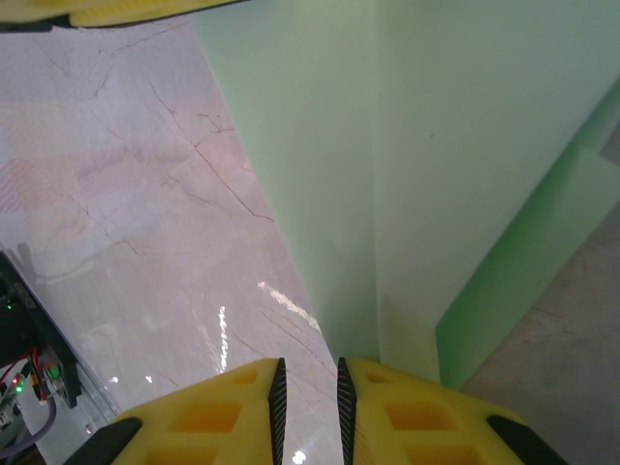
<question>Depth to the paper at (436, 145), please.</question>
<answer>Approximately 6.8 cm.</answer>
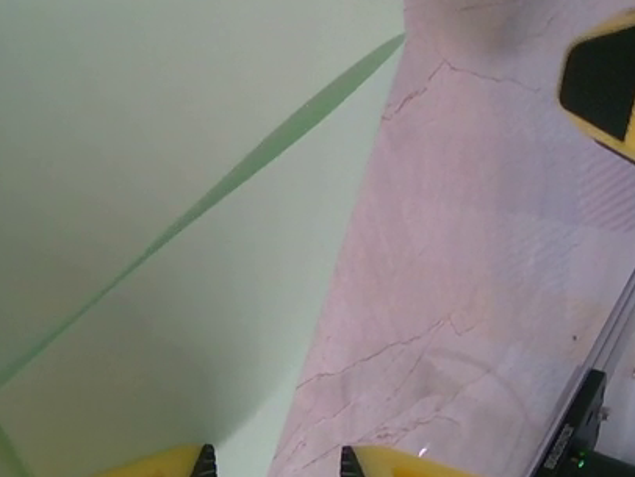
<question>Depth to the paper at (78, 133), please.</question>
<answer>Approximately 8.5 cm.</answer>
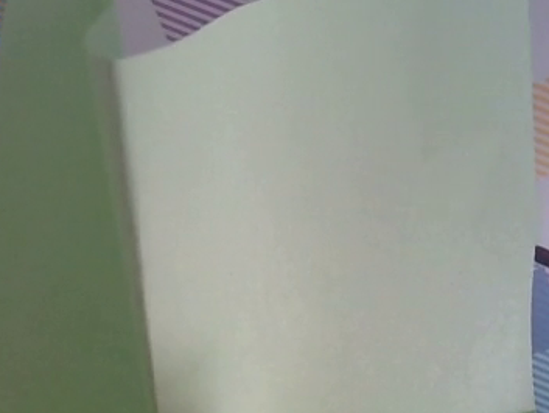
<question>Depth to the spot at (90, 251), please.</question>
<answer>Approximately 9.3 cm.</answer>
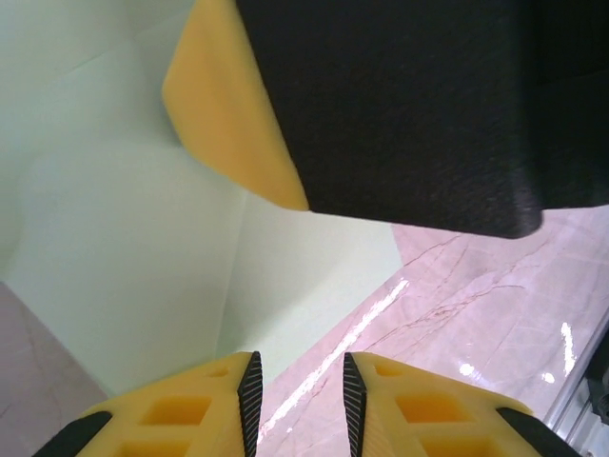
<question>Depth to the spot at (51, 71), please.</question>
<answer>Approximately 7.0 cm.</answer>
